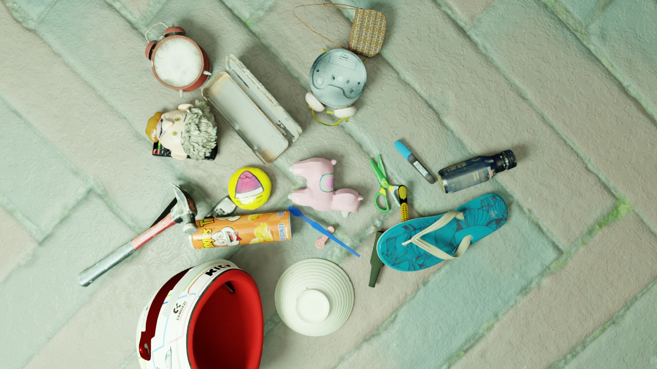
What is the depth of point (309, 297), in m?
0.977
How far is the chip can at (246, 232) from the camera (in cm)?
100.3
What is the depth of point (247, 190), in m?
0.994
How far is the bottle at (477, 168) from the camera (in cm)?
98.6
